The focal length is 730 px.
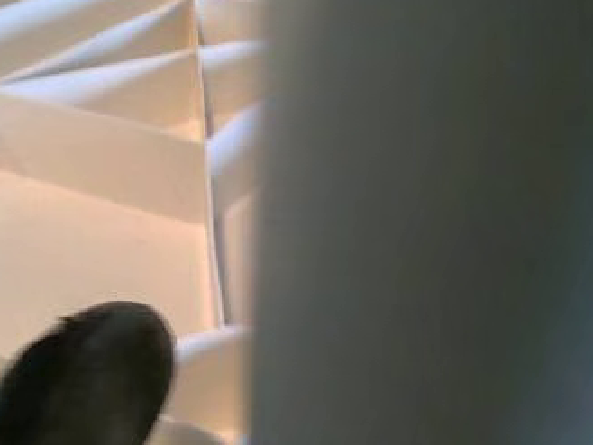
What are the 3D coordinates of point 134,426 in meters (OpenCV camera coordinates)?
(-0.019, 0.024, 0.083)

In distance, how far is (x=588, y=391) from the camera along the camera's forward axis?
0.212ft

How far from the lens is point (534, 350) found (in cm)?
6.5

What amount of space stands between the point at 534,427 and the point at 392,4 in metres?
0.040

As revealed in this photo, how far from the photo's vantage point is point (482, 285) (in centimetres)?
6.7

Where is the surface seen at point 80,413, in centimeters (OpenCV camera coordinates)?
(-2.2, 1.9, 7.1)

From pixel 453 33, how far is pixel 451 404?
0.034 metres

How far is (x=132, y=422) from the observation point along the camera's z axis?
8.3 centimetres

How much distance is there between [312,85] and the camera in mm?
75

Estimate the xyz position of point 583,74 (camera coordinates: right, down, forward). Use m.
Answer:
(0.023, -0.012, 0.060)

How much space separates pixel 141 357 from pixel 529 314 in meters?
0.048

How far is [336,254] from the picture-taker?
7.7cm

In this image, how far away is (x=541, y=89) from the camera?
6.1cm

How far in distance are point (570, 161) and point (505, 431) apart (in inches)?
1.00

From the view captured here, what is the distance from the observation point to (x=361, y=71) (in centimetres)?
6.9

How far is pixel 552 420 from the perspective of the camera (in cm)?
6.6

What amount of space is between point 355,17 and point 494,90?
15mm
